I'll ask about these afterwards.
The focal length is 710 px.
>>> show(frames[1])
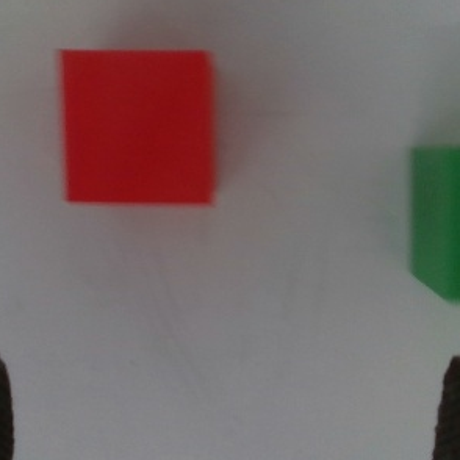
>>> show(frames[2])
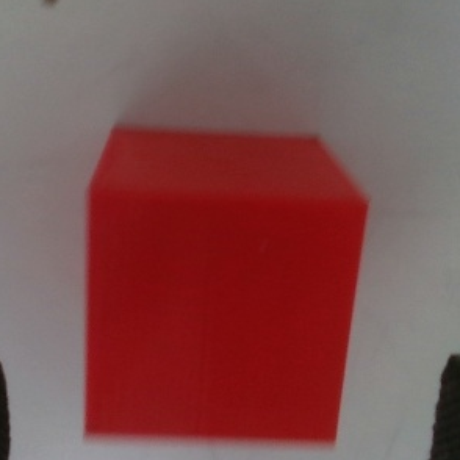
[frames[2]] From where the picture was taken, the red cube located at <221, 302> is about 134 millimeters away.
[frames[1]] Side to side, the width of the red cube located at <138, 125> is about 49 millimeters.
